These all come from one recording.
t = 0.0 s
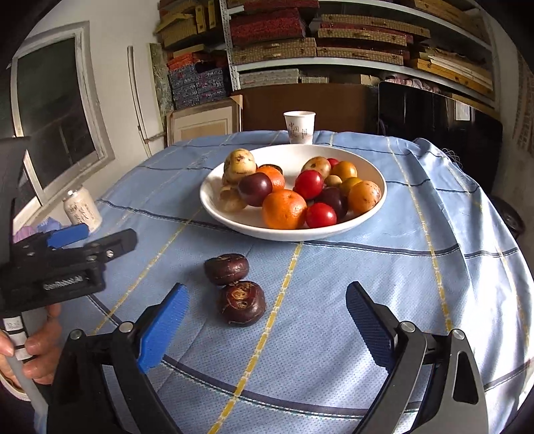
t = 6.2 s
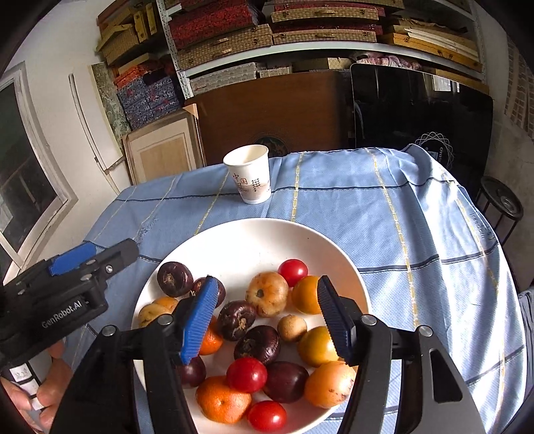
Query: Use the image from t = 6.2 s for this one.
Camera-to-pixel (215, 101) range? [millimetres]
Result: approximately 977 mm
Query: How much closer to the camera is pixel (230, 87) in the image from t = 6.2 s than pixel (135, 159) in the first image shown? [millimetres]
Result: 302 mm
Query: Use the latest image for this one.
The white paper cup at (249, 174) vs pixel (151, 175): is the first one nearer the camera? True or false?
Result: true
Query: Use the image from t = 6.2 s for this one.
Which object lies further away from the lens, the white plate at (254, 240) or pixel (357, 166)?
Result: pixel (357, 166)
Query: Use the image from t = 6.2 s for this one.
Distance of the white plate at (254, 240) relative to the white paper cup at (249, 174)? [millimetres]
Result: approximately 106 mm
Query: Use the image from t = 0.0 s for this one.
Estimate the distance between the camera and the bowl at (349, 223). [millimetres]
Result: approximately 182 mm
